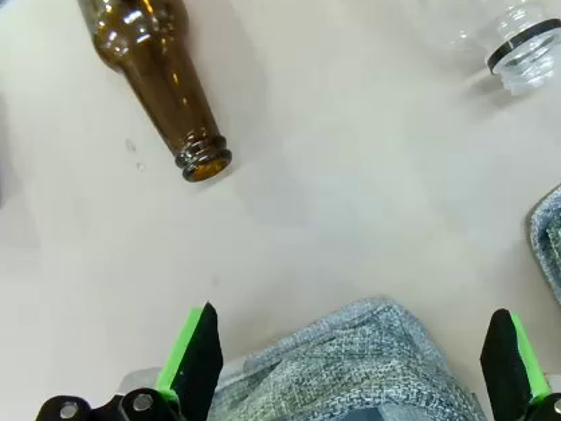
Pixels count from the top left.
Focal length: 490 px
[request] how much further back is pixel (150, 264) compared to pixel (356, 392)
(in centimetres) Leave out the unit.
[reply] 12.8
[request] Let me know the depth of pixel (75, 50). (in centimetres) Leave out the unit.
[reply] 28.9
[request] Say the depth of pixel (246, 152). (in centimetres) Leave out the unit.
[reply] 25.6
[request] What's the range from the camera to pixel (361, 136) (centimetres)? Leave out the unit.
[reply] 24.3
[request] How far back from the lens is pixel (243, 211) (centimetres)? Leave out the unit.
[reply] 25.4
